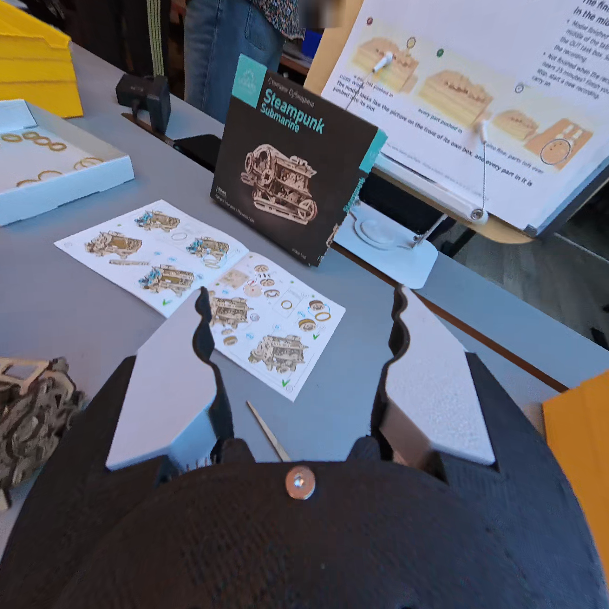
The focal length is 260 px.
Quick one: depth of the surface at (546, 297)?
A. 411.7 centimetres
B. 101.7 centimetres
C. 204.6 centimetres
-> C
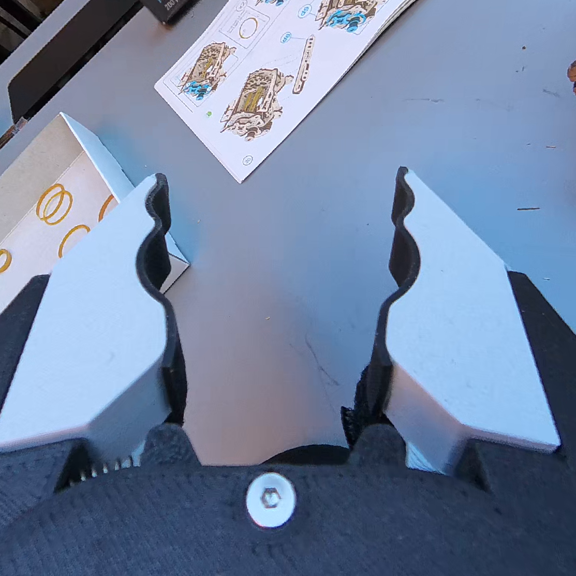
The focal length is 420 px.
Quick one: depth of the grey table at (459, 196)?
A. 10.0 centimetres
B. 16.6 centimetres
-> B
